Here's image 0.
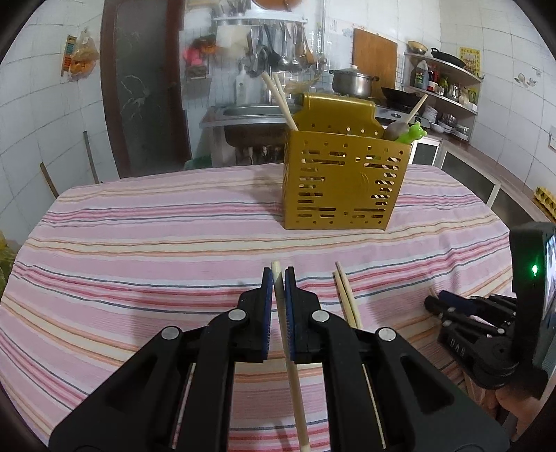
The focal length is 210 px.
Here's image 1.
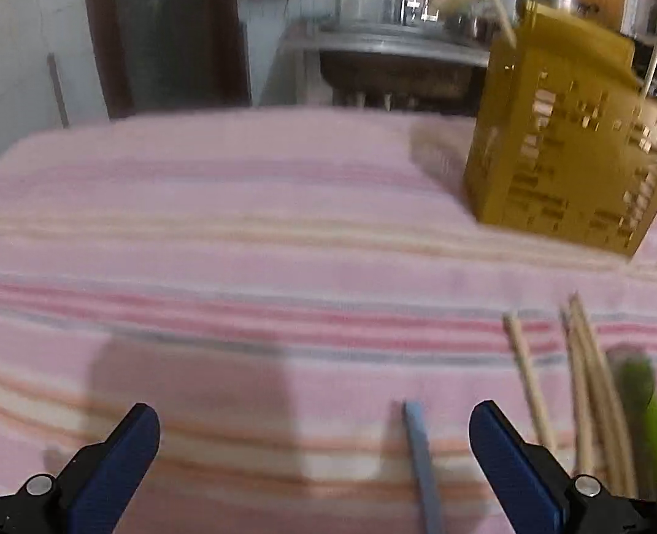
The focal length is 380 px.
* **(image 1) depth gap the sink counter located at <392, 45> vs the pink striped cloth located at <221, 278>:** 596 millimeters
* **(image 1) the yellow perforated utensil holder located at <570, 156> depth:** 205 millimeters
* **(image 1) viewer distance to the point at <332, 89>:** 1027 millimeters
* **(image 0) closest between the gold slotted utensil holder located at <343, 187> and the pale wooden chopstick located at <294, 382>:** the pale wooden chopstick
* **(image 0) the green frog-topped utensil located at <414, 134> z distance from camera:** 200 millimeters
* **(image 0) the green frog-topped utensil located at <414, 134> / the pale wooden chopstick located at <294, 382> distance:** 267 millimeters
